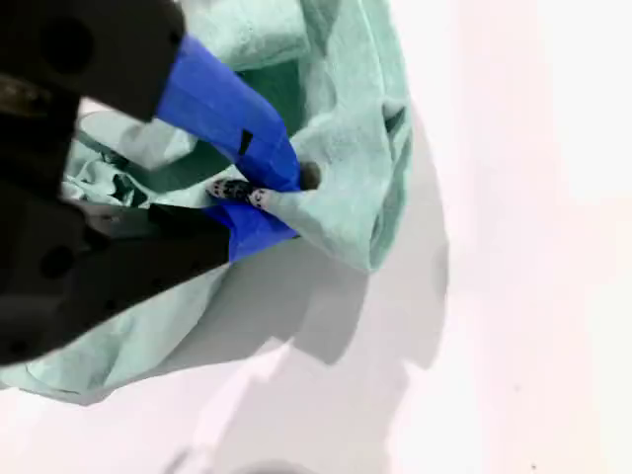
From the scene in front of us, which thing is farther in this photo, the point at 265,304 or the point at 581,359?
the point at 265,304

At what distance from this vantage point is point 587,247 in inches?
4.14

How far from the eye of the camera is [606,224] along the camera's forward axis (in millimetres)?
105

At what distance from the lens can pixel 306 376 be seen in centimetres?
12.9

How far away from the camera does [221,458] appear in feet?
0.443

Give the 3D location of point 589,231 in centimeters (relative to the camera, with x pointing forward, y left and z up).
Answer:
(10.6, -6.1, -0.1)

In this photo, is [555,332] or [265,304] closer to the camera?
[555,332]

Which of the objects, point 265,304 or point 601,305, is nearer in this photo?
point 601,305

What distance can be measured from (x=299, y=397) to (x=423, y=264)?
0.189 feet

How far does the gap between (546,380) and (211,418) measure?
102mm

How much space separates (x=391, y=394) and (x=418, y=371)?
1.0 cm

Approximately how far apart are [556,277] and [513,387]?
3.1 cm

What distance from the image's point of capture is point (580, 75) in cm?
11.6

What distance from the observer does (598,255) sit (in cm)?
10.4

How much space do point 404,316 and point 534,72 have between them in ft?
0.276

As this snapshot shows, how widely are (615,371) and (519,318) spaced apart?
0.022 m

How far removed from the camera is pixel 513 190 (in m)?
0.116

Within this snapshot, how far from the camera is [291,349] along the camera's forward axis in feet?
0.440

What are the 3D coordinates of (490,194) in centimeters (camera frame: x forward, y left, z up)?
(11.9, -4.2, 1.1)

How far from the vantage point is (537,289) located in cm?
10.7

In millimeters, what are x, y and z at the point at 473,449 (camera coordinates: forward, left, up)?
(105, -33, -59)
